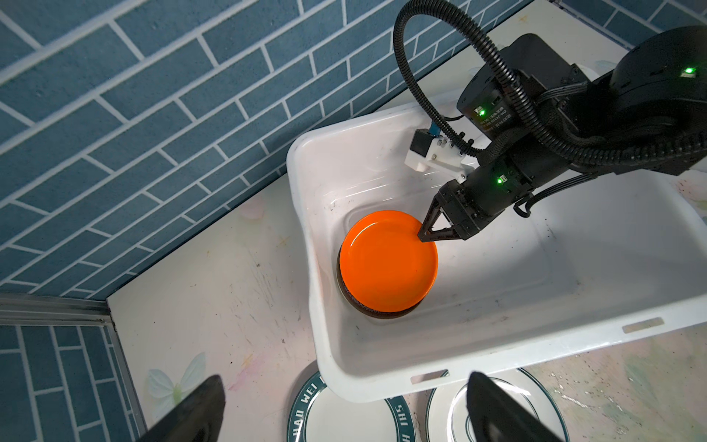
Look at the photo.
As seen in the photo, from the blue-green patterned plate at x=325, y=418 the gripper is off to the right.
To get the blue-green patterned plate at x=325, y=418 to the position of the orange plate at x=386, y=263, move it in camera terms 9.6 centimetres to the right, 21.0 centimetres up and 3.2 centimetres forward.
